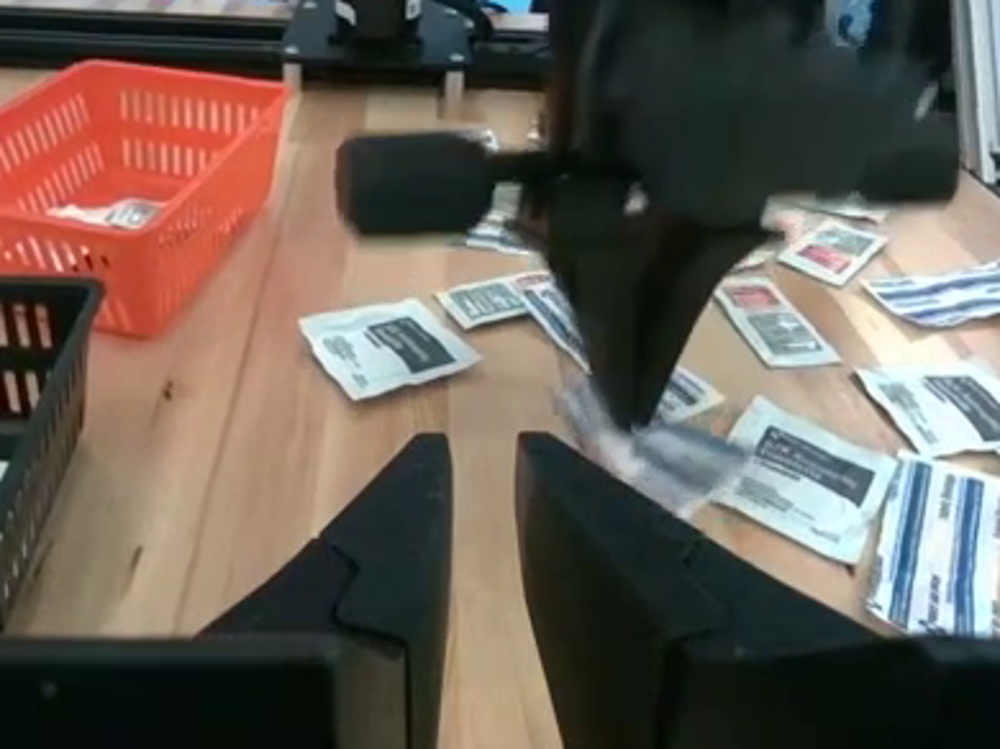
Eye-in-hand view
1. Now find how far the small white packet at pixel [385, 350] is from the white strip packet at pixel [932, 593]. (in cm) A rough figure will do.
20 cm.
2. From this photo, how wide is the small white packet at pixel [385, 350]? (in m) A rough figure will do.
0.05 m.
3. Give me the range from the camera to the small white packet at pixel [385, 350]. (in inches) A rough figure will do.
13 in.
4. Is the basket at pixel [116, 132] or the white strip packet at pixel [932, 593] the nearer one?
The white strip packet.
